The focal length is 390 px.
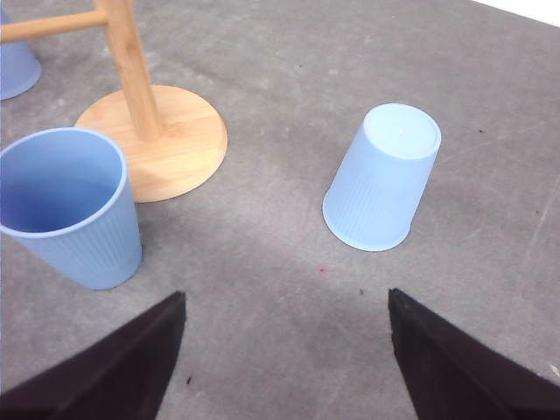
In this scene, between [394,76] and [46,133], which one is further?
[394,76]

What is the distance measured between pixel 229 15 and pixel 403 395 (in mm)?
495

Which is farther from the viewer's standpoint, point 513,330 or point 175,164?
point 175,164

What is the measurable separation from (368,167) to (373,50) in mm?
294

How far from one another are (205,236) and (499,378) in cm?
29.3

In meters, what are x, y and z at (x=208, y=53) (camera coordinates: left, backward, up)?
(0.097, -0.487, 0.190)

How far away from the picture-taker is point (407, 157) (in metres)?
0.273

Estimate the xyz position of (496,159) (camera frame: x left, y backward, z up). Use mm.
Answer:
(-224, -427, 53)

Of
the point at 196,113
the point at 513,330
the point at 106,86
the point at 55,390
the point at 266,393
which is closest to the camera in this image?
the point at 55,390

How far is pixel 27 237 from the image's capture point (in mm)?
218

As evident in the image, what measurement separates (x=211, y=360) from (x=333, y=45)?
0.413 metres

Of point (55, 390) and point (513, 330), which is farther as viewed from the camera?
point (513, 330)

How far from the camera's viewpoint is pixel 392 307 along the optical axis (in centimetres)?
12.2

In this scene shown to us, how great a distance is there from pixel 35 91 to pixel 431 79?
458 millimetres

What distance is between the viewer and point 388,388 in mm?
289

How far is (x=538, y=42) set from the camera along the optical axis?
56.3cm

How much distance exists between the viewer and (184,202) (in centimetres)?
36.4

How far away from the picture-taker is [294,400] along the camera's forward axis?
280 millimetres

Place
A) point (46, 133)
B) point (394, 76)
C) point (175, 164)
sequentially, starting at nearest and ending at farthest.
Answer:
point (46, 133) < point (175, 164) < point (394, 76)

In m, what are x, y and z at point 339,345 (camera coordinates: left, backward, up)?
(-0.039, -0.304, -0.104)

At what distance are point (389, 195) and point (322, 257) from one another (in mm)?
84

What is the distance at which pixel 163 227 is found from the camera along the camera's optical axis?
0.348 metres

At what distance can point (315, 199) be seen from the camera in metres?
0.379
